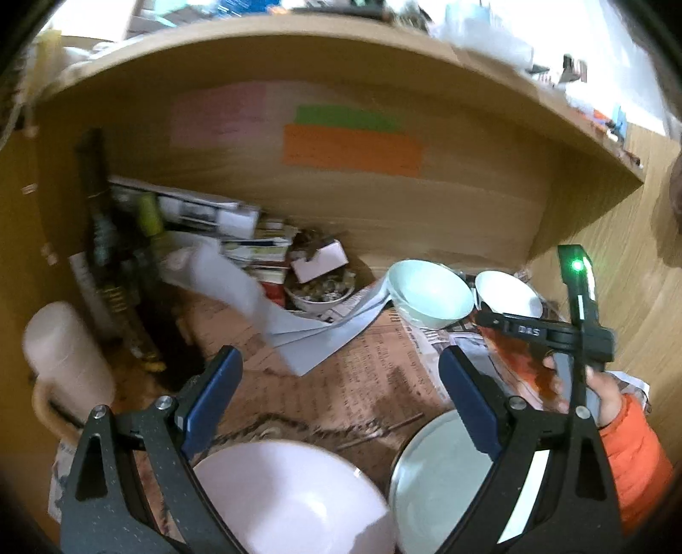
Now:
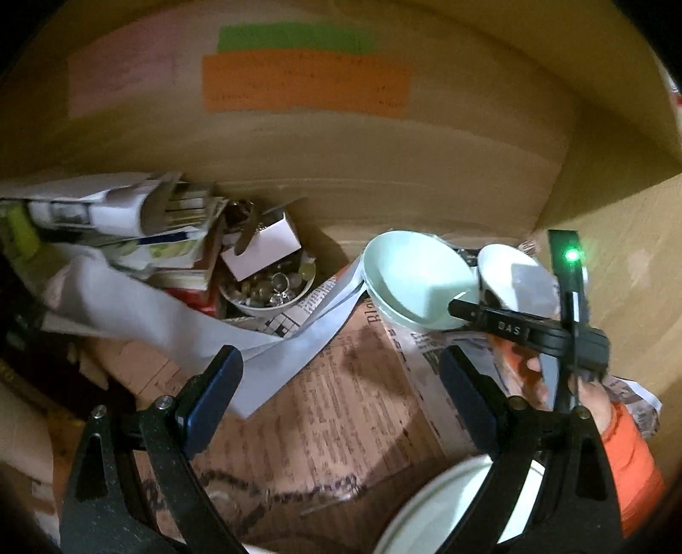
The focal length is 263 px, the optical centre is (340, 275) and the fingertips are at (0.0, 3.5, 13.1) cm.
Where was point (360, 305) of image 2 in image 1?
[385, 310]
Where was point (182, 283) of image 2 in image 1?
[265, 277]
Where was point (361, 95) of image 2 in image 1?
[391, 162]
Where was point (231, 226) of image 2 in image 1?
[297, 246]
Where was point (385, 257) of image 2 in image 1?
[404, 277]
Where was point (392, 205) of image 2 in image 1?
[410, 240]
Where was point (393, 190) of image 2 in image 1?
[410, 229]
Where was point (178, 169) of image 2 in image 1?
[259, 202]
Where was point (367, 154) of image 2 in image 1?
[393, 202]
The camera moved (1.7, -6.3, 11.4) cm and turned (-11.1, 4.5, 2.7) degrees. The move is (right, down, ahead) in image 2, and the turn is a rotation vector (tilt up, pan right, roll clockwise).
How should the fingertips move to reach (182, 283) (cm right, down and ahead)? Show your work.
Same point in image 1: (265, 277)
Lens distortion: too large to triangulate
Estimated depth ≈ 20.6 cm
Right of the camera ≈ -14.2 cm
Down from the camera ≈ 0.7 cm
Offset = (right, down, depth) - fingertips = (-14.2, 0.7, 20.6) - (0.0, 3.5, 13.1) = (-14.2, -2.8, 7.5) cm
Would closing now pinch that exact spot? no
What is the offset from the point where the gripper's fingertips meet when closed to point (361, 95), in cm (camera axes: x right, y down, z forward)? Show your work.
Same point in image 1: (391, 162)
Lens distortion: too large to triangulate
Estimated depth ≈ 23.1 cm
Right of the camera ≈ 2.3 cm
Down from the camera ≈ -19.2 cm
Offset = (right, down, depth) - fingertips = (2.3, -19.2, 23.1) - (0.0, 3.5, 13.1) = (2.3, -22.7, 10.0) cm
Would closing now pinch that exact spot? no
